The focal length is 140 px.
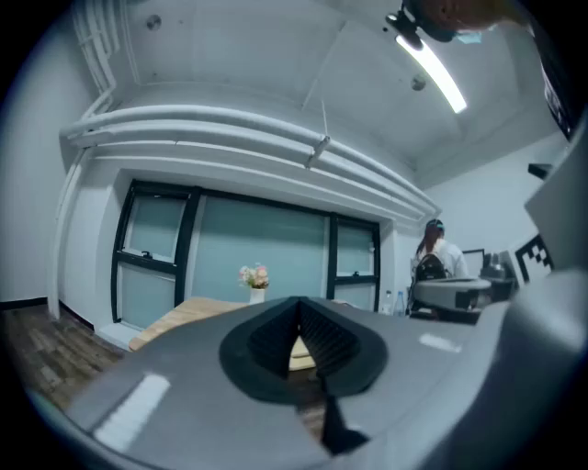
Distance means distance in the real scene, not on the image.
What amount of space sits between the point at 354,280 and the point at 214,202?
80.76 inches

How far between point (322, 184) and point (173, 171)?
1.56m

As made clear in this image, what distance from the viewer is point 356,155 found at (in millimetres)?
1077

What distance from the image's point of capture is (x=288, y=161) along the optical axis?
4.180ft

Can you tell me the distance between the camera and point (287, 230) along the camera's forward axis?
1.67 m

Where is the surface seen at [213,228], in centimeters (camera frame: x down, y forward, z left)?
(-3.3, 138.4, 90.5)

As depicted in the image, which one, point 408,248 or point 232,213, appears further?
point 408,248

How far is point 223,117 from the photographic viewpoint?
736mm

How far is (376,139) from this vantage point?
7.181 ft

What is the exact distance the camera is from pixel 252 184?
1260mm

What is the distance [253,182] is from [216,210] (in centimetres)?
56.2

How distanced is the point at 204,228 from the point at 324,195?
1.38m

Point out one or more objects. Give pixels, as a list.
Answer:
- person (450, 256)

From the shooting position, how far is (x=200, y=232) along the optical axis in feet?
4.35

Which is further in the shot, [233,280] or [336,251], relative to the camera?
[336,251]

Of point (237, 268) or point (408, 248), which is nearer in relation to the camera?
point (237, 268)

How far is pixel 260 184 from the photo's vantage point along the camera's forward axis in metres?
1.29

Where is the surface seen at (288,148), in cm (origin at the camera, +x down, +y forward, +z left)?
(-69.8, 106.4, 7.1)
